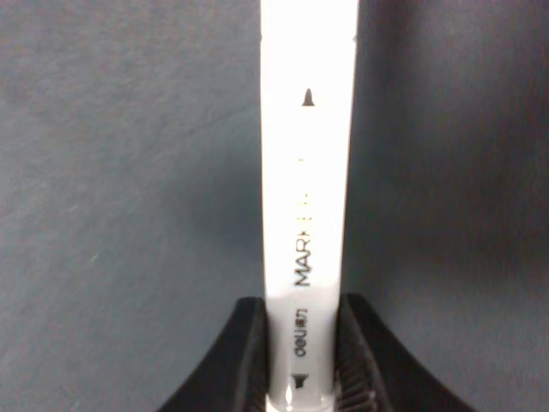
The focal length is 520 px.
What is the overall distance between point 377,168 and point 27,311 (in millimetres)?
103

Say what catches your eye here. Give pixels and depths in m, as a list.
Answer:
- pen (308, 172): 0.096 m

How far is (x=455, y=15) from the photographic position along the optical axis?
0.379 ft

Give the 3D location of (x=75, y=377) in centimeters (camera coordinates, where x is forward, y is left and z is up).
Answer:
(15.0, 5.6, -5.0)

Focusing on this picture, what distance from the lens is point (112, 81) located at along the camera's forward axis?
12.7 centimetres

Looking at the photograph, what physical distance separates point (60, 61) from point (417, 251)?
3.90 inches

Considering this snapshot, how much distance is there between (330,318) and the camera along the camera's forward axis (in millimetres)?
105

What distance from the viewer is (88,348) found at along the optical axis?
0.147 meters

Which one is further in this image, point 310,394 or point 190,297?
point 190,297

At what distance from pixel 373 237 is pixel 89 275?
0.076 m

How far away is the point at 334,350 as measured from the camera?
0.357ft

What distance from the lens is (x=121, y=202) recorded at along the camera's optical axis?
0.134 m

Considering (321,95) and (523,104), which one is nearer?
(321,95)

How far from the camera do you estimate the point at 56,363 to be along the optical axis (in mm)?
149

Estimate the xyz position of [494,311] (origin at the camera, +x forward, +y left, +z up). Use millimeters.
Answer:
(133, -56, -27)

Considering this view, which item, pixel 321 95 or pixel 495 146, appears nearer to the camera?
pixel 321 95

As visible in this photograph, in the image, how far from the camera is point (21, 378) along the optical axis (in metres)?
0.152

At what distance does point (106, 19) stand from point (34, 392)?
10.7cm
